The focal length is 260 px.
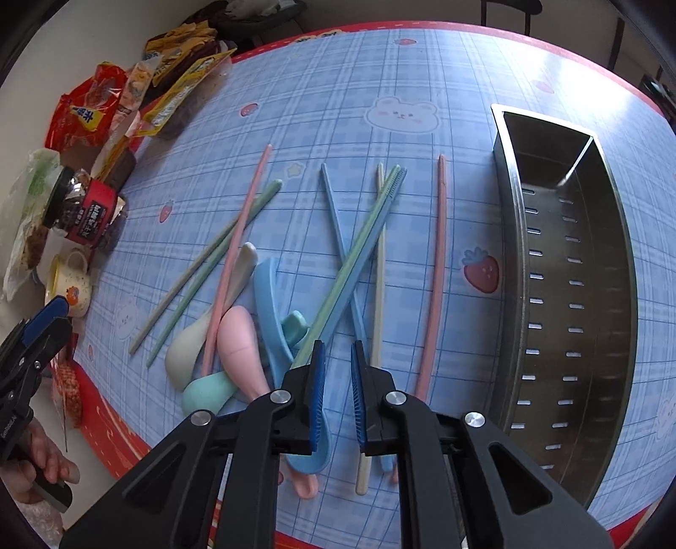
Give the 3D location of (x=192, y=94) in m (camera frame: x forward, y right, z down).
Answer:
(0.267, -0.215, -0.278)

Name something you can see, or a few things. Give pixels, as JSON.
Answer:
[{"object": "steel tray", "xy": [571, 275]}]

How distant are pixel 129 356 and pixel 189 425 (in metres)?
0.259

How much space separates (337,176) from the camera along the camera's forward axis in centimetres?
19.1

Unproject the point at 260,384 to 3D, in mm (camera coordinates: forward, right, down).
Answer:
(155, -50, 67)

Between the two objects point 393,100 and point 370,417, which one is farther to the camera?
point 393,100

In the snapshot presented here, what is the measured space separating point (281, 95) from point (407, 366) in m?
0.309

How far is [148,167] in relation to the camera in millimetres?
310

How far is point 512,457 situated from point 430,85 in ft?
0.936

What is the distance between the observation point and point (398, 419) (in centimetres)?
7.3

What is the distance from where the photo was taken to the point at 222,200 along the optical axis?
0.224 meters

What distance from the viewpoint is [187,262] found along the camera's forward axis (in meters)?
0.219

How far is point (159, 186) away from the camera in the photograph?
0.277 m

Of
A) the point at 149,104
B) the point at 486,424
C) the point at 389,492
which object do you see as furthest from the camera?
the point at 149,104

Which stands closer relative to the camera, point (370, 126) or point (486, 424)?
point (486, 424)

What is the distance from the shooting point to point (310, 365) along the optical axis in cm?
9.9

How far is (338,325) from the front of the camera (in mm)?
163
